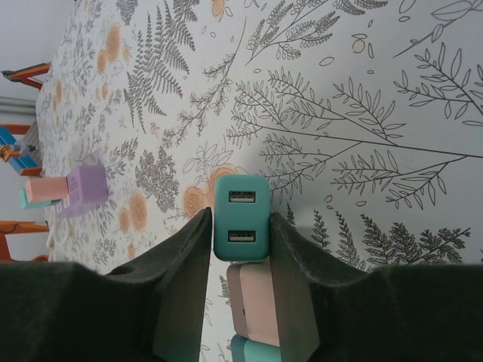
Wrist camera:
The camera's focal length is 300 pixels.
I'd like the real length of the teal plug located at x=242, y=195, please. Roughly is fine. Answer: 4 centimeters.
depth from camera for the teal plug located at x=242, y=195
Roughly is fine. Answer: 14 centimeters.
Give me the range from the camera to the purple power strip located at x=86, y=180. Roughly is fine. Answer: 36 centimeters.
i wonder if the teal plug located at x=242, y=195 is wider than 1 centimeter
Reply YES or NO. Answer: YES.
dist the purple power strip located at x=86, y=180 to the teal plug located at x=242, y=195? Roughly is fine. Answer: 30 centimeters.
